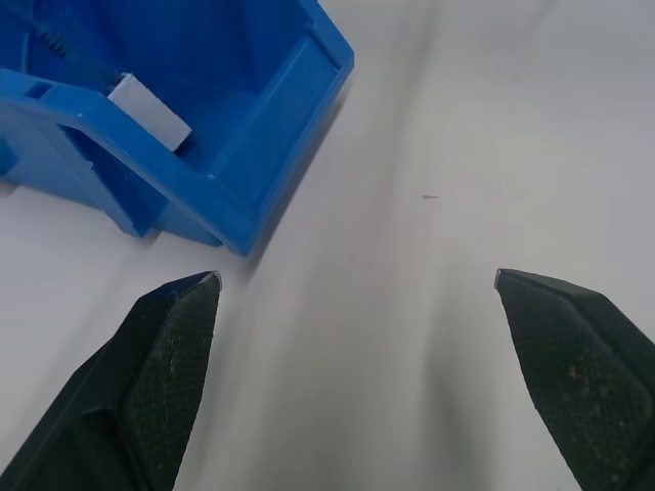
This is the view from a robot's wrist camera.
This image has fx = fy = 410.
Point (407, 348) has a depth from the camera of 5.7 in.
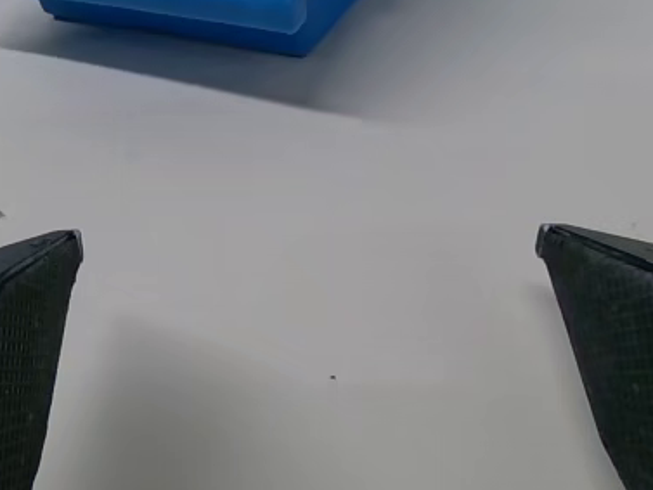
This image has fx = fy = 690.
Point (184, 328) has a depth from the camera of 4.7 in.
